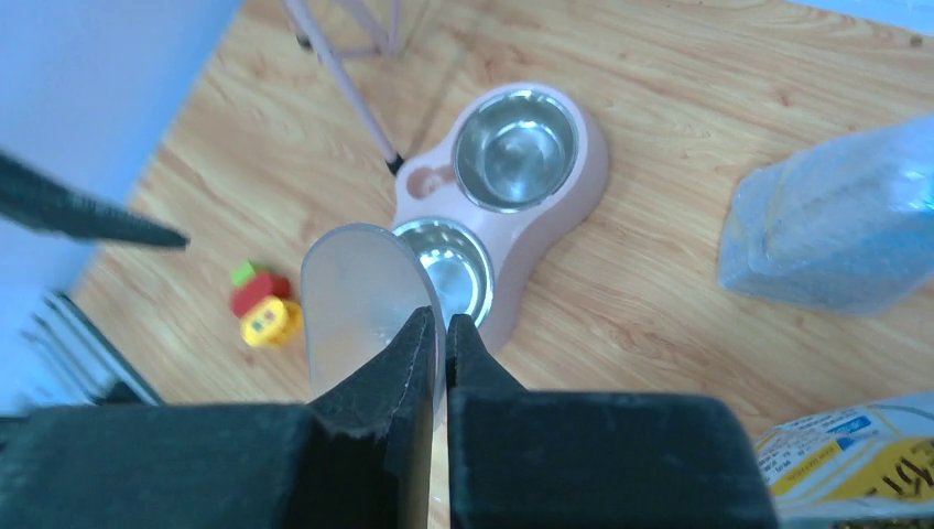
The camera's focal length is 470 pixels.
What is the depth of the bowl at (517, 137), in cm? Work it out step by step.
Physical span ≈ 12.0 cm
Edge pixels: (455, 173), (575, 128)
Span in pixels = √((575 - 455)² + (173 - 128)²) = 128 px
Distance = focal length · physical span / span in pixels = 470 · 12.0 / 128 = 44.1 cm
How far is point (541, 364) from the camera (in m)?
0.44
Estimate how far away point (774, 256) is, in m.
0.31
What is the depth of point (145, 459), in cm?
3.2
